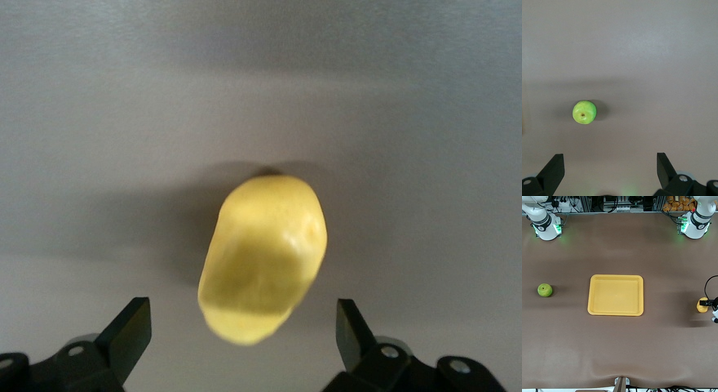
hmm, the potato at 263,255... left of my hand or right?
[A] right
[B] left
A
For alignment with the potato at 263,255, how much vertical motion in the tool frame does the gripper need?
[A] 4.0 centimeters down
[B] 4.0 centimeters up
B
